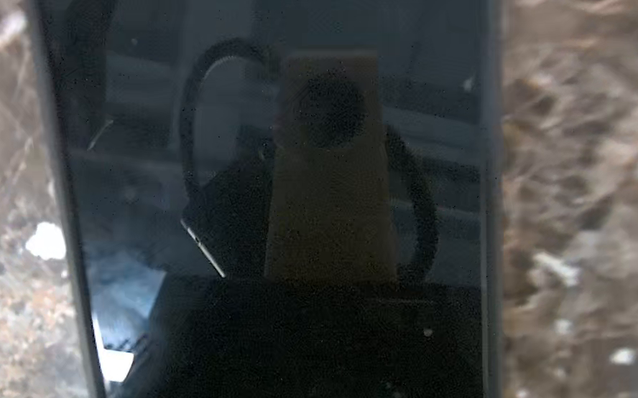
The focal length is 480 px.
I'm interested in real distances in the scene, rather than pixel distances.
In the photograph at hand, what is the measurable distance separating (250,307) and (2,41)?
7.5 centimetres

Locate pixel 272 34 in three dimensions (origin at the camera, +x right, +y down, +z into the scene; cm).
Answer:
(-0.8, -2.7, 8.5)

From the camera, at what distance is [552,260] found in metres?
0.089

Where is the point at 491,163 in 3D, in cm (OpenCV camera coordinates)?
(3.0, -0.6, 8.6)

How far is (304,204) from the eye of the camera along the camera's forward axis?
88mm

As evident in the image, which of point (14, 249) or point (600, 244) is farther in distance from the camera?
point (14, 249)

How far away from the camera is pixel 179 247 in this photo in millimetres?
91

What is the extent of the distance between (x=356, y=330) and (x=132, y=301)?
0.044 meters

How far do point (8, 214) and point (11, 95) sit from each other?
0.082 ft

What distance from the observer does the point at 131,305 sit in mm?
93

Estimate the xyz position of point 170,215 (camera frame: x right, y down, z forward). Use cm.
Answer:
(-2.8, 0.3, 9.0)

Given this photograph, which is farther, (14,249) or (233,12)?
(14,249)

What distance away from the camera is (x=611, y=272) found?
0.088 m

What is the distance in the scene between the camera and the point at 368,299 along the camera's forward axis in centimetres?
8.8

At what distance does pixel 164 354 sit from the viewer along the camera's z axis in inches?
3.63

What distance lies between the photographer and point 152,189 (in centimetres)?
9.0

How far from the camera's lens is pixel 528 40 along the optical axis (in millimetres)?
84

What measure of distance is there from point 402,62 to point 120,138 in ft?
0.175
